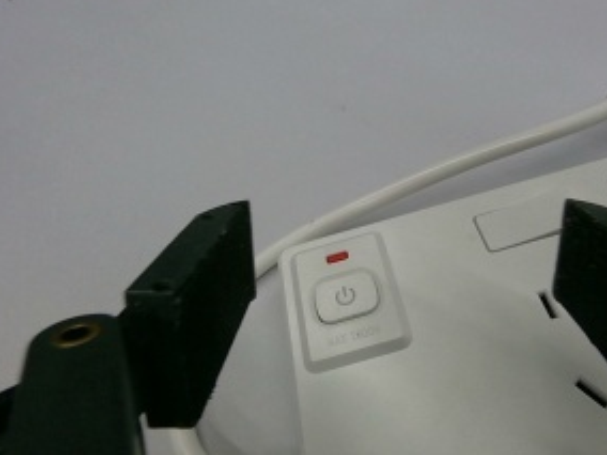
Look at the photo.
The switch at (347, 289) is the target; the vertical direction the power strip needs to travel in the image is up.
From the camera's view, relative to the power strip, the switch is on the left.
